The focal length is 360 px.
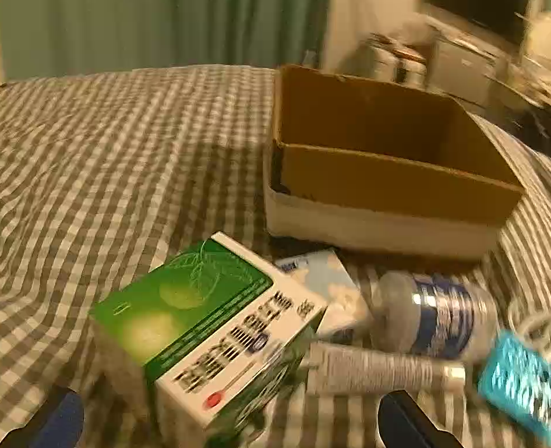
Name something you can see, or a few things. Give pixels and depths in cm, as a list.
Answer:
- green box [207,337]: 14.3 cm

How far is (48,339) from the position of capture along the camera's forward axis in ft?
0.66

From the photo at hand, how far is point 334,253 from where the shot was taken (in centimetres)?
28.6

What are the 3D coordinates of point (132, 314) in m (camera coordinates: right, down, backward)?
(-0.062, 0.039, -0.144)

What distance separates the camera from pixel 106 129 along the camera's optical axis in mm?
420

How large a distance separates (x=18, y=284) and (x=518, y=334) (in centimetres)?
42.9

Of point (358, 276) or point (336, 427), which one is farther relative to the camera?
point (358, 276)

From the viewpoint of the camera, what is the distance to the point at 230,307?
15.9 centimetres

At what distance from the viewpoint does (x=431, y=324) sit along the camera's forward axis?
0.696ft

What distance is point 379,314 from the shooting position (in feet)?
0.79

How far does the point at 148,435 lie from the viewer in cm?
16.1

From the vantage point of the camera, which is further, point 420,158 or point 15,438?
point 420,158

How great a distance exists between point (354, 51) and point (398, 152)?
1.92 metres

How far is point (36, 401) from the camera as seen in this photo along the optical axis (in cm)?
15.1

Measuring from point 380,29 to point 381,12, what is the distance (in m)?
0.11

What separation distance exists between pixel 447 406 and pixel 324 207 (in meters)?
0.17

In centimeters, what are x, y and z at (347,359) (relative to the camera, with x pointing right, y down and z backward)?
(4.7, 8.3, -21.0)

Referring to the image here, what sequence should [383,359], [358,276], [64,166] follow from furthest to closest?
[64,166]
[358,276]
[383,359]
